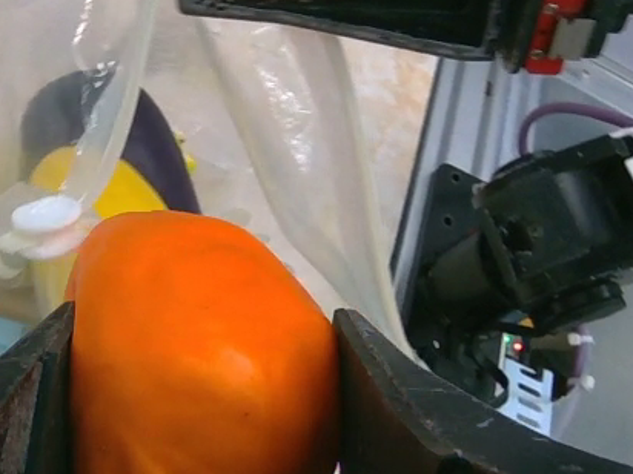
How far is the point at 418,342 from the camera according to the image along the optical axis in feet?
1.431

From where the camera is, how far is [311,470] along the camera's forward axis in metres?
0.116

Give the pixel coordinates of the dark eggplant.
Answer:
(155, 149)

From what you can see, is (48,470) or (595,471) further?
(48,470)

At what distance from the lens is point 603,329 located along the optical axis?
0.522 m

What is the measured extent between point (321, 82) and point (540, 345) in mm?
347

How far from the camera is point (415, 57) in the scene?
563 millimetres

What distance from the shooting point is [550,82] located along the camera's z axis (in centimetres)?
62.1

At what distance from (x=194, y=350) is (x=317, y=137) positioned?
0.352ft

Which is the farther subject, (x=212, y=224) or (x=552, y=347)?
(x=552, y=347)

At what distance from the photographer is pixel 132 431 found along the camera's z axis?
0.105 metres

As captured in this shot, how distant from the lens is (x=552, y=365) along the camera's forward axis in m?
0.483

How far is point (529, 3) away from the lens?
0.145 metres

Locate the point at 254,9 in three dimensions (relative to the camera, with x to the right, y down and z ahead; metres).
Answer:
(-0.017, -0.059, 0.172)

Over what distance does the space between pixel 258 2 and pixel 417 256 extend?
317 mm

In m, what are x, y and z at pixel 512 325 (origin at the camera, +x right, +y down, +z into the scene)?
(0.117, 0.055, 0.432)

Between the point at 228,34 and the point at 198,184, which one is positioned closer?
the point at 228,34
